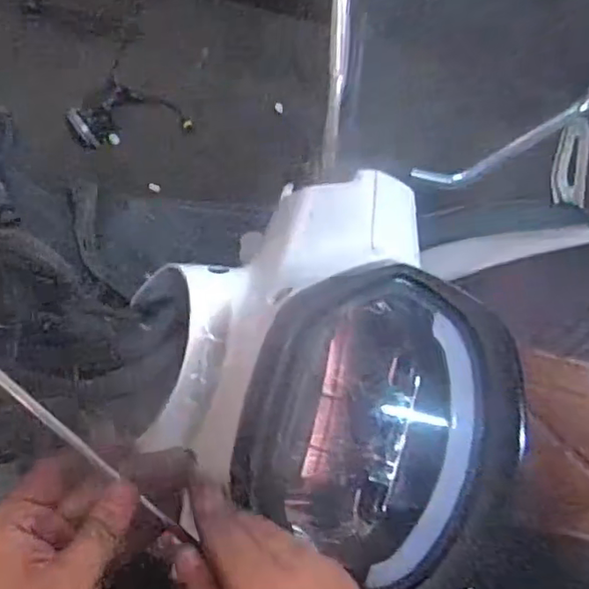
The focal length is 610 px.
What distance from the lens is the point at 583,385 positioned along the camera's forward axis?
430mm

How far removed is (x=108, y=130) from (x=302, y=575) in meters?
0.949

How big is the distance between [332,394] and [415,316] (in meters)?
0.082

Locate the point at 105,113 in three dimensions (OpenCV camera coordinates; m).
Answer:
(-0.349, -0.331, 1.046)

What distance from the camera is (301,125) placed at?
1.043 m

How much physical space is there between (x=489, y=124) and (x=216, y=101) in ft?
1.533

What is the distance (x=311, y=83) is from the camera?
1.021 metres

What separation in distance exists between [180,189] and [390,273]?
0.817 m

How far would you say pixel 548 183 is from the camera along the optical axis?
0.821 metres

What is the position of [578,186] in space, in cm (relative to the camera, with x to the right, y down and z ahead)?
(32.6, -13.3, 80.6)

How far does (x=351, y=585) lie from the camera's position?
284 mm

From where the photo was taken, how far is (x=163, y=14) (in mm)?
1068

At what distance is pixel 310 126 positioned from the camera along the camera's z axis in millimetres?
1039

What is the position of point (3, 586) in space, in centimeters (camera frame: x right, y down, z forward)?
(-13.4, 13.3, 26.4)

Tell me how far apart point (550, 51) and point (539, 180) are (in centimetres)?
27.2

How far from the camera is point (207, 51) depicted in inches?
41.99

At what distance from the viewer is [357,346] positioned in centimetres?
40.5
